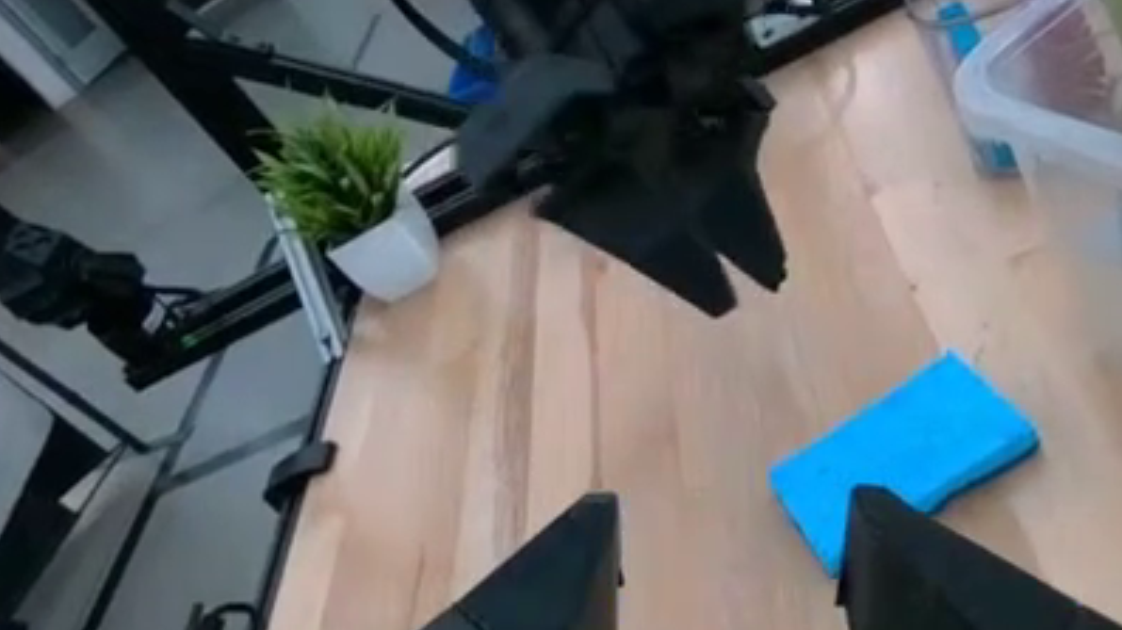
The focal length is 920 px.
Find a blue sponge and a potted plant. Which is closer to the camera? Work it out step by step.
Blue sponge: at (942, 436), depth ≈ 39.1 cm
Potted plant: at (332, 170), depth ≈ 67.3 cm
Compare the depths: 39.1 < 67.3
Closer: blue sponge
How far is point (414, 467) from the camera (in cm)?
58.6
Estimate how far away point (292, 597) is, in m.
0.556
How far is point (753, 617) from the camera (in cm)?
39.5
